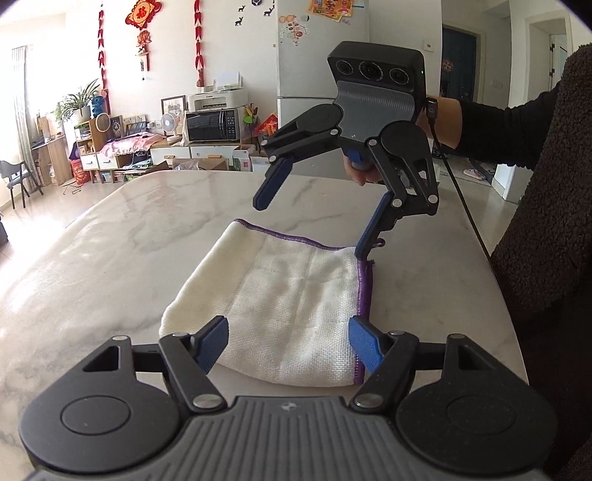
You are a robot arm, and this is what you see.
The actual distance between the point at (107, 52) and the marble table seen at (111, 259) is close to 335 cm.
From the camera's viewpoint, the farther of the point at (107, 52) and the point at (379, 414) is the point at (107, 52).
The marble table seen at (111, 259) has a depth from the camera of 22 cm.
